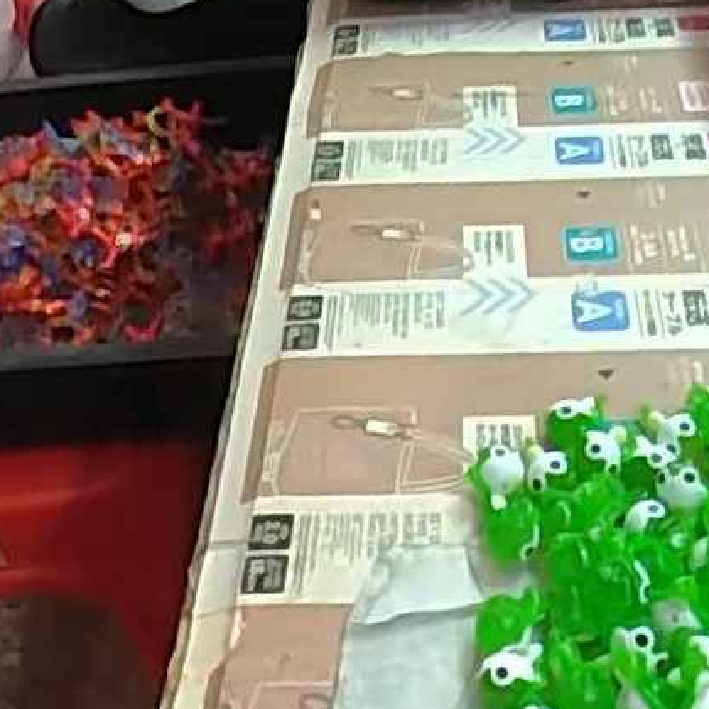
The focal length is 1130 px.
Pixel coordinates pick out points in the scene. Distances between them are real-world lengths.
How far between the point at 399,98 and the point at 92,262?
13.35 inches

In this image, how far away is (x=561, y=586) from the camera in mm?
310

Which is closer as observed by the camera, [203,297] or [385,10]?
[385,10]

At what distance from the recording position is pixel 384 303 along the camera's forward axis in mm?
410

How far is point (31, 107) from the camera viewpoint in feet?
2.92

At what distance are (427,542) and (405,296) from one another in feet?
0.34

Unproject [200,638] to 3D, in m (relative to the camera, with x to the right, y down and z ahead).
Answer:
(-0.043, 0.080, 0.334)

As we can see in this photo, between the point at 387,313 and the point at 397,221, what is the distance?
5.1 centimetres

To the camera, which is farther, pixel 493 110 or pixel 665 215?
pixel 493 110

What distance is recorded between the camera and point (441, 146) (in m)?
0.47

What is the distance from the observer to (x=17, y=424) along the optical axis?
0.71 meters

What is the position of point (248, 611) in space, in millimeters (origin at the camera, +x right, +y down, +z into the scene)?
(-29, 72, 332)

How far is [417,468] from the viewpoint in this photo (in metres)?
0.36

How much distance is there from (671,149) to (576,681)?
0.810 ft

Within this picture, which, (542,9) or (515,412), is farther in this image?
(542,9)

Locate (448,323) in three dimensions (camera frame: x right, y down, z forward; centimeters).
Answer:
(3.3, -1.1, 40.2)

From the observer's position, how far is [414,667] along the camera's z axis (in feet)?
1.02

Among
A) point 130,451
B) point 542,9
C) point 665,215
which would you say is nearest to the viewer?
point 665,215

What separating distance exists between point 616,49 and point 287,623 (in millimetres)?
319

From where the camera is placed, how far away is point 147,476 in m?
0.72

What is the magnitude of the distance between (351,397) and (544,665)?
11.9cm

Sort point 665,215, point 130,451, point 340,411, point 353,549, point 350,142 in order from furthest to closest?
1. point 130,451
2. point 350,142
3. point 665,215
4. point 340,411
5. point 353,549

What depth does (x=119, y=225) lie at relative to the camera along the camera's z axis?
79.0 cm
